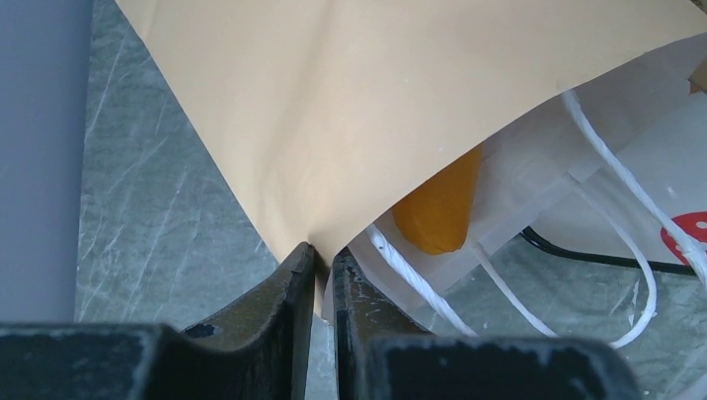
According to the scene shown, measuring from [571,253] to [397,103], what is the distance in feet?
0.701

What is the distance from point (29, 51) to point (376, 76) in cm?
41.9

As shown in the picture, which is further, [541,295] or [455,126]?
[541,295]

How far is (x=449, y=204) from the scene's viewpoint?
9.50 inches

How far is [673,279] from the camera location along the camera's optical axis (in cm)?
28.4

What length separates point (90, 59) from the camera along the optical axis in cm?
42.7

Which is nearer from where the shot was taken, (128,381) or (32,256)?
(128,381)

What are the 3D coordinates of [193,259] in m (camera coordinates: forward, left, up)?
(0.397, 0.152, -0.056)

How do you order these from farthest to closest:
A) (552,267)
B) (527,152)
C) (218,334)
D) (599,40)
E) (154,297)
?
(154,297) → (552,267) → (527,152) → (599,40) → (218,334)

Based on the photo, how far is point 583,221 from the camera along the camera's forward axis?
0.974ft

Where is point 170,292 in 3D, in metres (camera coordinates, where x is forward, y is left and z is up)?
(0.406, 0.178, -0.090)

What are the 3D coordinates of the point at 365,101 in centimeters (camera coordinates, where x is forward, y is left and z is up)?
(13.5, -0.4, 3.1)

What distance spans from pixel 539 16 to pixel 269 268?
301 millimetres

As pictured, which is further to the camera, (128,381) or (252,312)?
(252,312)

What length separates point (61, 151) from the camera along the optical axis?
42.9 cm

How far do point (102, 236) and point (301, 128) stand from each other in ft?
1.237

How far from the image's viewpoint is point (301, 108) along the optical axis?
148 millimetres

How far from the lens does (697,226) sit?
0.909ft

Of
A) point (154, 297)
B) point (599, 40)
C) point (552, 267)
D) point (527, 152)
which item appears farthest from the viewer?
point (154, 297)

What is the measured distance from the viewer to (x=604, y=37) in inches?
4.80

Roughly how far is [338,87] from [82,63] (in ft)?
1.370

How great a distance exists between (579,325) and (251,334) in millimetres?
298

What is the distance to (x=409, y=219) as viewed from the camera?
24.0cm
